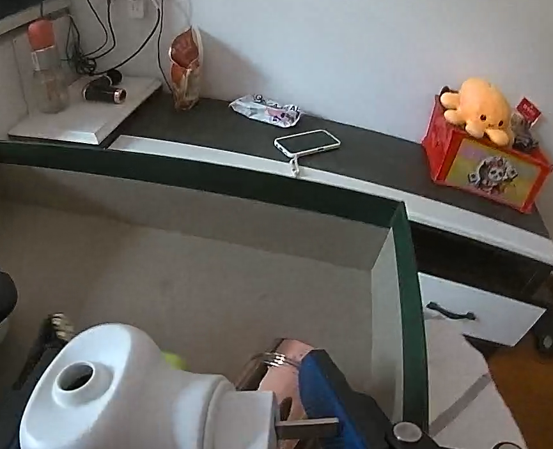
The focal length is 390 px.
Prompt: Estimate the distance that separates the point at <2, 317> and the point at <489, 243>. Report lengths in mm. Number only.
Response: 933

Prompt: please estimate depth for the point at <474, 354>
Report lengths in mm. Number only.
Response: 212

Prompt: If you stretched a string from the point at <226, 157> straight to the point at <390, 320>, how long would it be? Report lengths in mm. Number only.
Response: 751

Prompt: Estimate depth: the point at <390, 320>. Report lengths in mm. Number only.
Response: 183

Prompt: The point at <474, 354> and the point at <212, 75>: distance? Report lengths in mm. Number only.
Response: 1052

